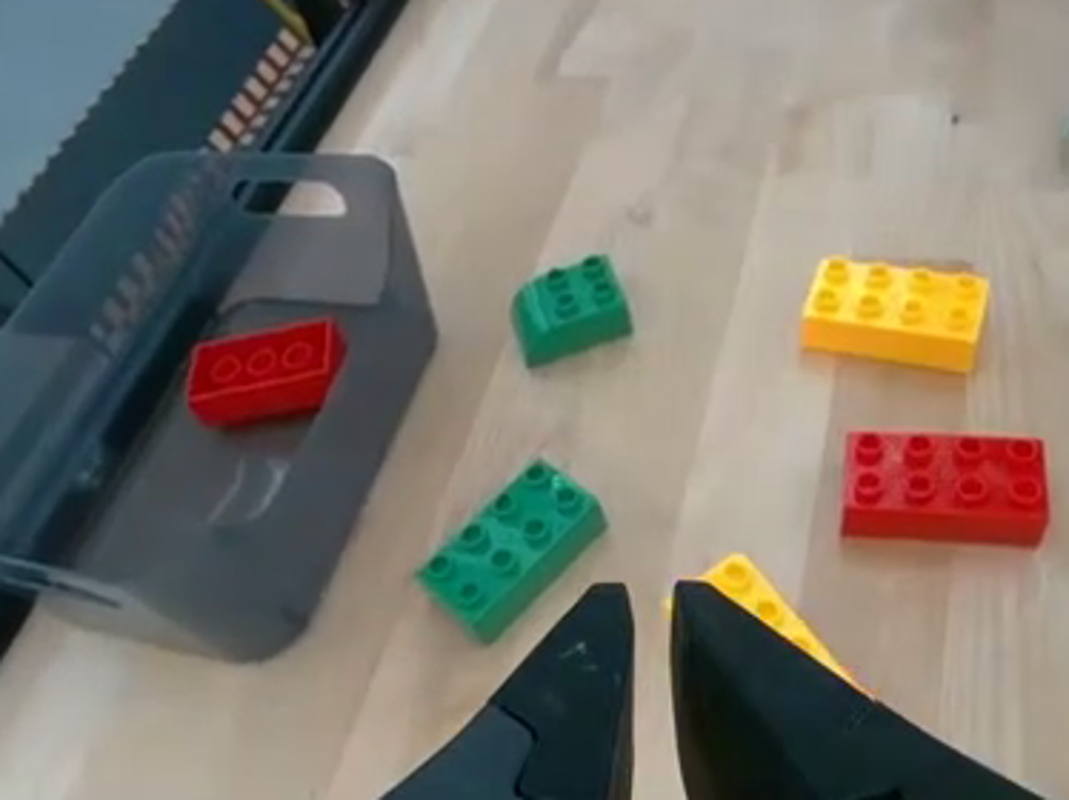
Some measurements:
Would the small yellow block located at (887, 312) mostly fit inside a crop of the image's left half? No.
If this image were split down the middle into two tiles, which tile would lack the square red block located at (938, 487), right or left? Left.
Approaching the small yellow block located at (887, 312) to sweep it apart from the green block located at (507, 555): come at it from the right or left, in camera terms? Left.
Two claims: the green block located at (507, 555) is to the left of the square red block located at (938, 487), or the green block located at (507, 555) is to the right of the square red block located at (938, 487), from the camera's view. Which direction appears in the true claim: right or left? Left.
Would swinging the camera right bring the gray bin located at (170, 524) closer to the middle of the image? No.
